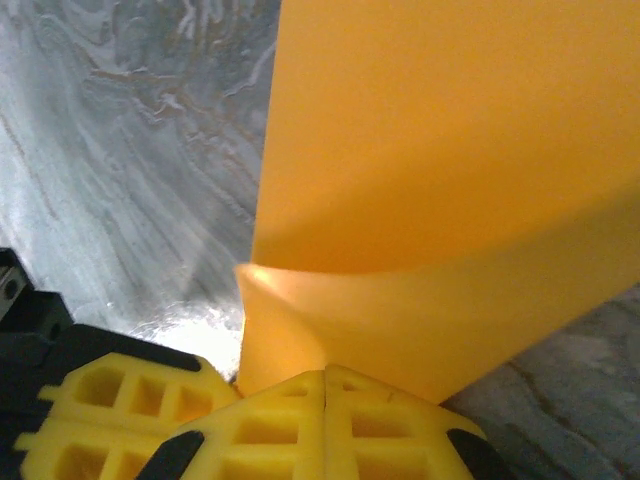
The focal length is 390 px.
what is distance between the point at [121, 387] and the point at [146, 87]
Options: 4.9 cm | 9.0 cm
9.0 cm
what is distance between the point at [537, 457] and the point at [190, 298]
Options: 11.0 cm | 6.4 cm
11.0 cm
what is distance between the point at [417, 215] and the point at [279, 331]
Options: 2.7 cm | 16.0 cm | 4.9 cm | 8.9 cm
4.9 cm
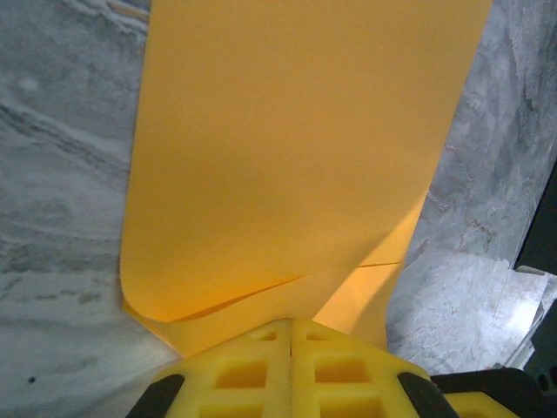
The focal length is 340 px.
what is distance between the point at [210, 231] and the point at [296, 146]
Options: 4.4 cm | 2.7 cm
2.7 cm
what is distance between the point at [297, 196] and the point at [183, 19]
Options: 4.3 cm | 2.7 cm
4.3 cm
what is distance between the point at [265, 307] and the point at [91, 248]
Options: 6.3 cm | 4.4 cm
4.4 cm
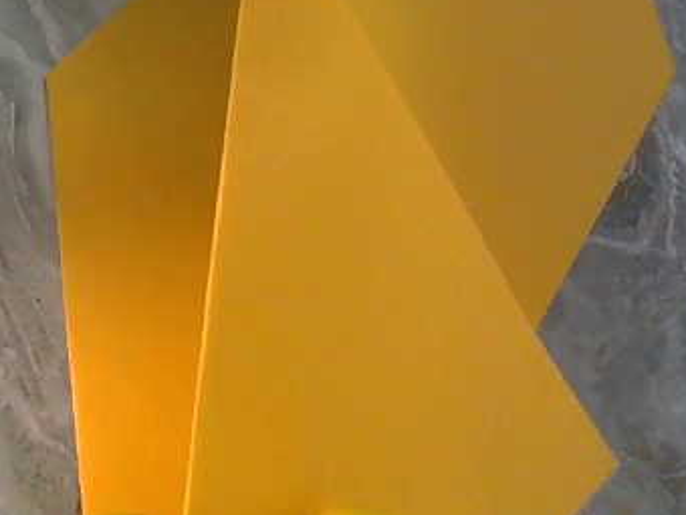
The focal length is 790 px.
what is distance between the point at [493, 396] and the point at [265, 382]
Options: 1.9 cm | 1.0 cm | 3.5 cm | 6.6 cm
3.5 cm
what is distance between the point at [93, 237] and the point at [557, 360]
Options: 1.0 cm | 8.8 cm | 4.2 cm | 2.0 cm
8.8 cm
what is distance between the point at [454, 283] and the point at [307, 35]
Options: 6.5 cm | 3.5 cm | 11.9 cm
3.5 cm
